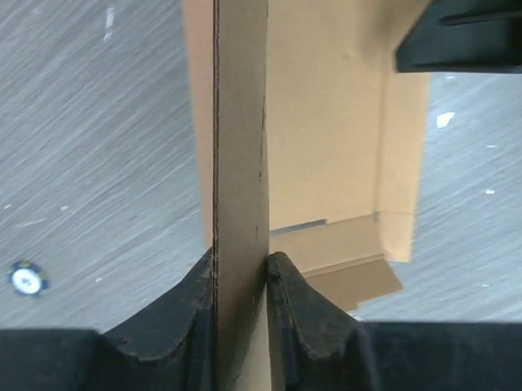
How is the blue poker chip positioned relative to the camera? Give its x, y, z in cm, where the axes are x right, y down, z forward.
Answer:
[-21.3, 7.2, 42.4]
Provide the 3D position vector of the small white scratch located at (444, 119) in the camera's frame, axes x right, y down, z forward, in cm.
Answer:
[12.9, -5.6, 30.1]
